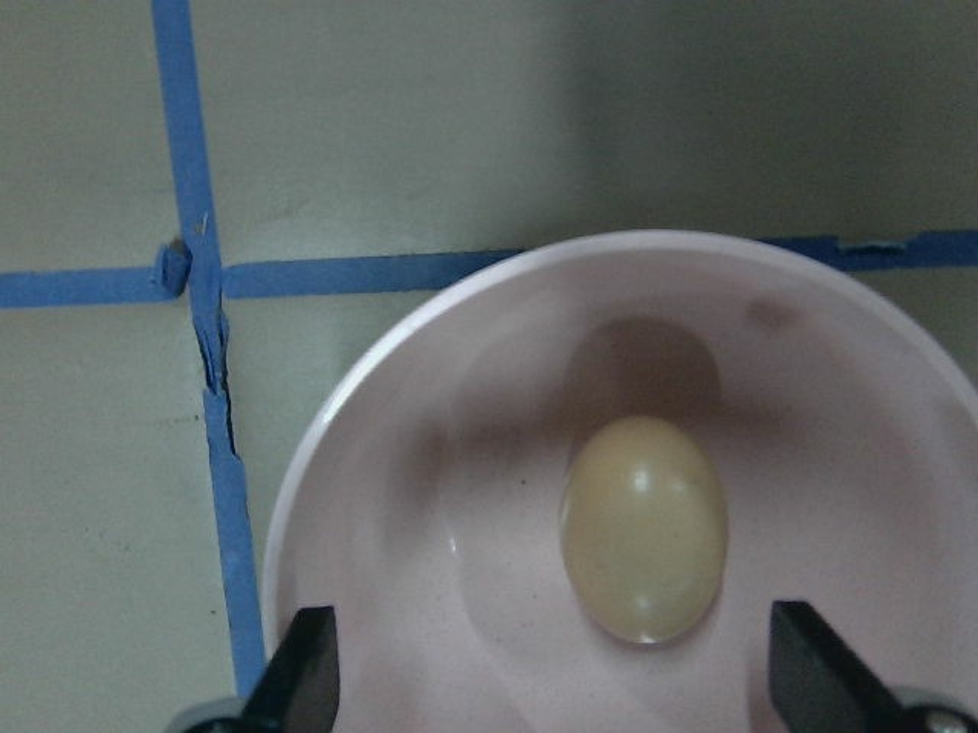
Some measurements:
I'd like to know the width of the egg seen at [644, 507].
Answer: 4.1 cm.
